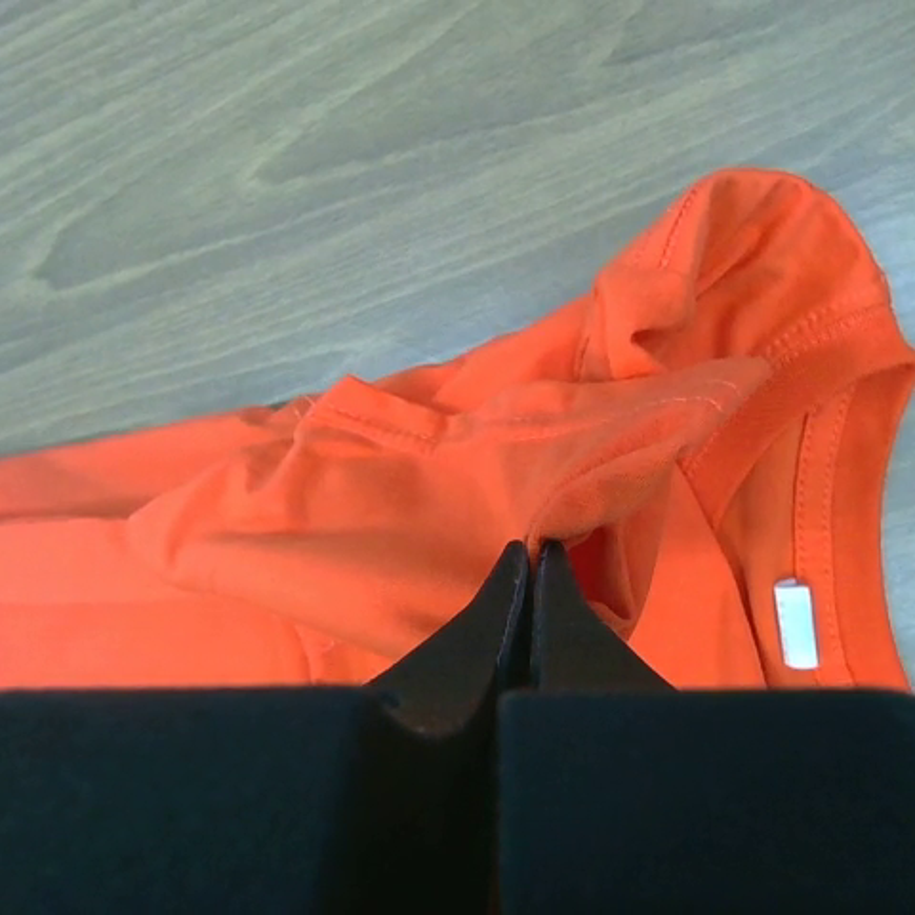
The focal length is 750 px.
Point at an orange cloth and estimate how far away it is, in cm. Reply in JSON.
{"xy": [689, 427], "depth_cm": 16.9}
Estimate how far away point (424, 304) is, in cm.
26.6
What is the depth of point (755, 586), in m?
0.24
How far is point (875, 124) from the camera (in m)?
0.23
